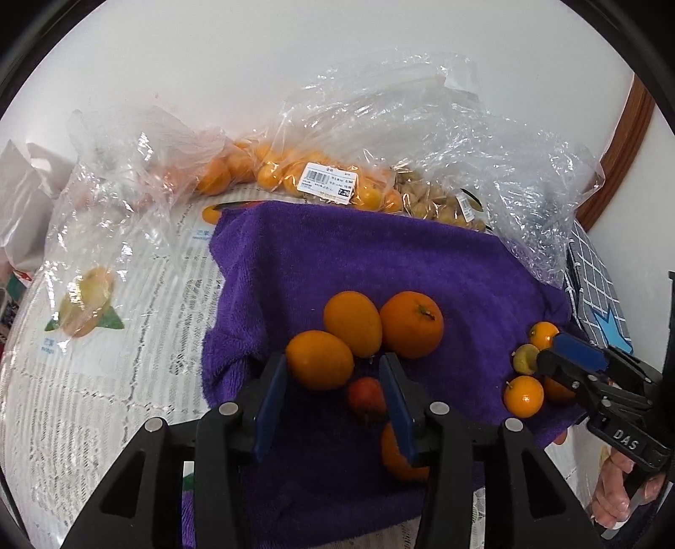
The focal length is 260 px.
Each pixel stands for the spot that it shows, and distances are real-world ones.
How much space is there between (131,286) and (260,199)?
161 mm

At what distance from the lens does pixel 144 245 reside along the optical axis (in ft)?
0.582

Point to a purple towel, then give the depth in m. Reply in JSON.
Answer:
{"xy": [380, 262], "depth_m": 0.220}

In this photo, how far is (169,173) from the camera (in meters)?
0.176

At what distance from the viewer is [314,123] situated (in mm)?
256

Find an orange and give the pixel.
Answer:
(397, 458)

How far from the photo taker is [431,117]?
0.260 metres

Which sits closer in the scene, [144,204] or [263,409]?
[263,409]

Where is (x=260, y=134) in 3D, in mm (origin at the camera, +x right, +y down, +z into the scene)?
(-88, -189, 259)

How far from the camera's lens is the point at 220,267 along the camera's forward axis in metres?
0.181

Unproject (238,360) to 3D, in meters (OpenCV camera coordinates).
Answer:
(-0.042, 0.030, 0.108)

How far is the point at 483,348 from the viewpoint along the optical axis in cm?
18.3

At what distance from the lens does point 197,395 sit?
0.407 ft

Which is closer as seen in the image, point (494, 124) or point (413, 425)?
point (413, 425)

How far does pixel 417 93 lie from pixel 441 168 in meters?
0.108

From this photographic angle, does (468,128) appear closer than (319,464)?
No

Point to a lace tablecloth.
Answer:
[106,401]

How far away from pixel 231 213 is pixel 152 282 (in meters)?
0.092

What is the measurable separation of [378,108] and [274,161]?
0.147 metres

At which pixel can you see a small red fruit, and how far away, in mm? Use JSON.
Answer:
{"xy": [366, 399], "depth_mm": 124}

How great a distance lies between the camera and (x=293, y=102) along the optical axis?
247mm
